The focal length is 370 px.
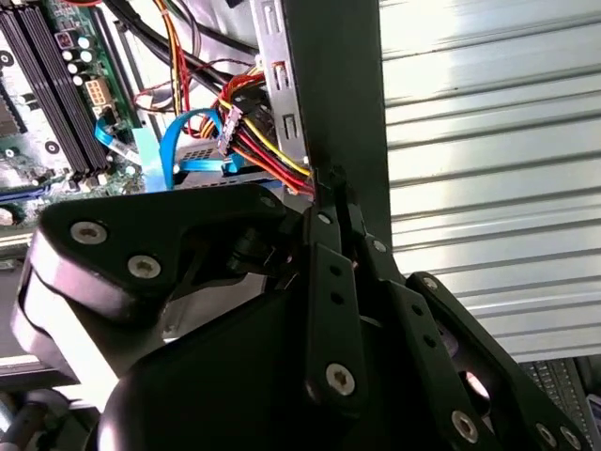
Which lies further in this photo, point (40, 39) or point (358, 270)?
point (40, 39)

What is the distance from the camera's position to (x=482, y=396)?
9.7cm

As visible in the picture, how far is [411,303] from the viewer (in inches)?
3.83

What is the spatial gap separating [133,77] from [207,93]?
6.2 centimetres

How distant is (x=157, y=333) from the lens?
0.074 meters

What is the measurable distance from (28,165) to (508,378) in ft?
1.317

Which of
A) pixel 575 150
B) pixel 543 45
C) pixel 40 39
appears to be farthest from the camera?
pixel 575 150

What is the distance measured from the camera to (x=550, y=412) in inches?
3.40

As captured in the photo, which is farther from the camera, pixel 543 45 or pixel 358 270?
pixel 543 45

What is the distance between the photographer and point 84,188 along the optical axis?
339 mm

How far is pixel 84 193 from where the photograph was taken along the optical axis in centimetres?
35.4

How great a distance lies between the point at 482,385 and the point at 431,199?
0.301 metres

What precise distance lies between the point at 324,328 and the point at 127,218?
0.048 meters

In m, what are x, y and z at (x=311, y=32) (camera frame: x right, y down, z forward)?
(0.005, -0.075, 0.145)

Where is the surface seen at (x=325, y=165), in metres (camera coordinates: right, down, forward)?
(0.012, -0.026, 0.168)

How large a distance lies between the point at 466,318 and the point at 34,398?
644 mm

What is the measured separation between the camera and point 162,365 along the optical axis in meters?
0.060

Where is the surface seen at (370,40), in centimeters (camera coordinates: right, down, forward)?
(2.8, -7.2, 14.6)

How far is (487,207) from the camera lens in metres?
0.383

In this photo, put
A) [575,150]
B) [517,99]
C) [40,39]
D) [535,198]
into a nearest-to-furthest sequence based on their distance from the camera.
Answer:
1. [40,39]
2. [517,99]
3. [575,150]
4. [535,198]

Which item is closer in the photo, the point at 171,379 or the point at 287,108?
the point at 171,379

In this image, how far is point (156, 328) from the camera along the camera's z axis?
75 millimetres

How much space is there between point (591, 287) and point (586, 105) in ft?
0.740
